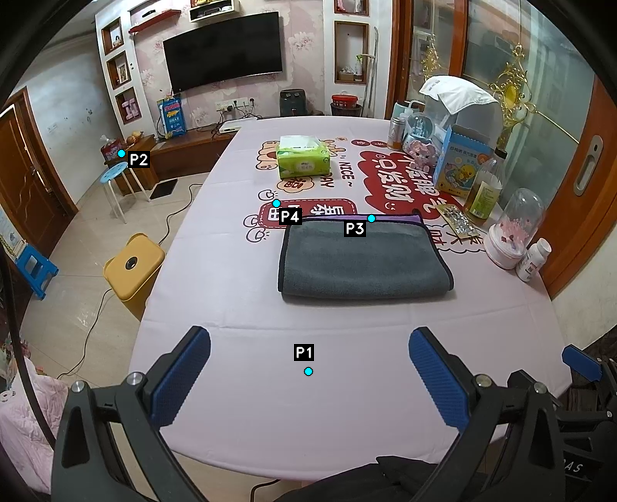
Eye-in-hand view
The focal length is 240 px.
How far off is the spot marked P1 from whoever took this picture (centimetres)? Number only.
30.5
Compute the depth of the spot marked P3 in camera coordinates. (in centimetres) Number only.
48.0
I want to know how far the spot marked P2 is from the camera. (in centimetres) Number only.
164.2
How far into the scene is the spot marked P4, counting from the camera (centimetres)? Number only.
52.8
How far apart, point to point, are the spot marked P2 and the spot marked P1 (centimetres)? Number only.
261.1
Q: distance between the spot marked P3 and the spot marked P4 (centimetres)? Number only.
21.3
